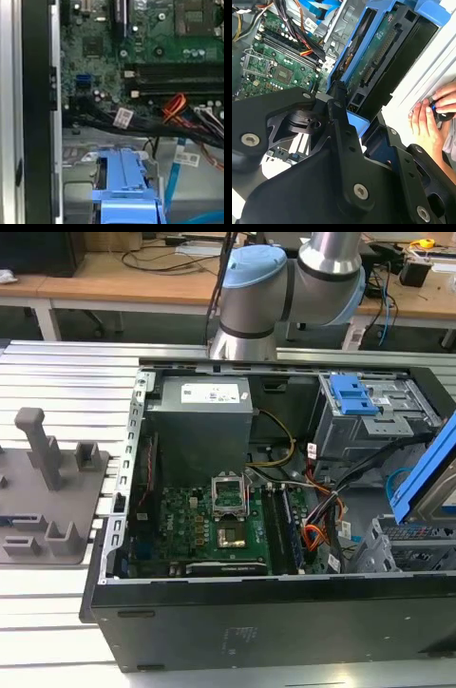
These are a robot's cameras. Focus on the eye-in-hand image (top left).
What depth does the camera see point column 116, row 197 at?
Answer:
It's roughly 5.6 in from the lens.
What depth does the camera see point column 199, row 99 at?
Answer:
It's roughly 18.1 in from the lens.
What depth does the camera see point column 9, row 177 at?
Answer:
It's roughly 18.6 in from the lens.
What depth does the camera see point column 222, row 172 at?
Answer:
It's roughly 19.2 in from the lens.
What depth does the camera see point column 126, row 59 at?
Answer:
It's roughly 18.2 in from the lens.
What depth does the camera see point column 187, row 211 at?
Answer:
It's roughly 19.1 in from the lens.
